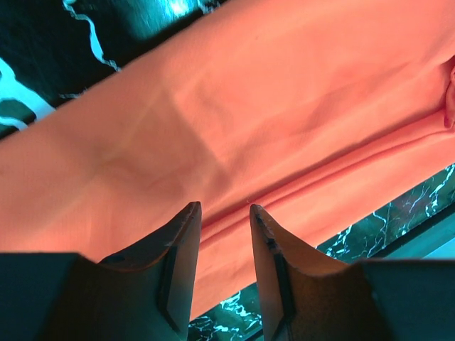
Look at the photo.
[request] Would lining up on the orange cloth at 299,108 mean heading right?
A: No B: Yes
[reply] B
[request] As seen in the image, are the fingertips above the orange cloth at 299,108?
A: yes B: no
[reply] B
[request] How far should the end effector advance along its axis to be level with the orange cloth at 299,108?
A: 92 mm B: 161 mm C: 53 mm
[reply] C
